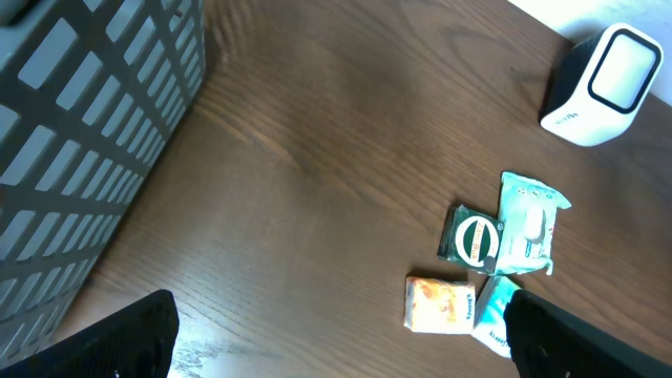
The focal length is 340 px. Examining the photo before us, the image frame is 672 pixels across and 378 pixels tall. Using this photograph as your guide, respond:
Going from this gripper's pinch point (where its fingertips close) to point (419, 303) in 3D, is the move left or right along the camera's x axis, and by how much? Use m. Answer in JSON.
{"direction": "right", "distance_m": 0.084}

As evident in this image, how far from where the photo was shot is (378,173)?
0.391m

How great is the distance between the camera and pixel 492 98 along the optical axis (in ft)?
1.451

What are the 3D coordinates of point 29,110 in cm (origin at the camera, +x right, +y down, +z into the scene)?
(-12.4, -3.2, 13.6)

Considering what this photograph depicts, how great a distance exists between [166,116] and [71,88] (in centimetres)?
14.4

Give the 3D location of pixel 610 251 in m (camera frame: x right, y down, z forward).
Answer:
(0.363, 0.083, 0.451)

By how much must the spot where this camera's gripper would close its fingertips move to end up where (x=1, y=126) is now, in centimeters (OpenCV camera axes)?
(-12.5, -5.7, 3.1)

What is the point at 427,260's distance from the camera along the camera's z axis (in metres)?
0.390

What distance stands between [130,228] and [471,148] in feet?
1.278

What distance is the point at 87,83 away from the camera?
16.2 cm

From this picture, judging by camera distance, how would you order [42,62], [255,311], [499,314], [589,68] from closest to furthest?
[42,62] → [255,311] → [499,314] → [589,68]

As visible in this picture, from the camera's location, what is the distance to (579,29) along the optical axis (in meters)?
0.467

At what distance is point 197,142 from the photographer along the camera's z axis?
35.1cm

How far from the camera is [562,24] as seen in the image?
18.51 inches

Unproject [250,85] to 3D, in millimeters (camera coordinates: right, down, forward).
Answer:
(-97, -114, 371)

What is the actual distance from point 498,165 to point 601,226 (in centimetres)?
17.2

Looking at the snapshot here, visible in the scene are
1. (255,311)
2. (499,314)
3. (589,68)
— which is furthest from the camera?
(589,68)

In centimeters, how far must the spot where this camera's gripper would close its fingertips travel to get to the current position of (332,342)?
28.7

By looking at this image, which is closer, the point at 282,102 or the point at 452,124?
the point at 282,102

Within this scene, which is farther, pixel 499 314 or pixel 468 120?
pixel 468 120

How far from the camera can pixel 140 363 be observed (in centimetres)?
8.5

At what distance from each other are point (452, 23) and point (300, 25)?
200 mm

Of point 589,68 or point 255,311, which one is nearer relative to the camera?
point 255,311

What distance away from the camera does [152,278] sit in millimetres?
323

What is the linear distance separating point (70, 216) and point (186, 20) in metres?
0.151

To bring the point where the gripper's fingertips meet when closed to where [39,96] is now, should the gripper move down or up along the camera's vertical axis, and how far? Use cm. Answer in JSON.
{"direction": "up", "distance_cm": 7.2}

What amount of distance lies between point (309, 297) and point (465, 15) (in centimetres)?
41.0
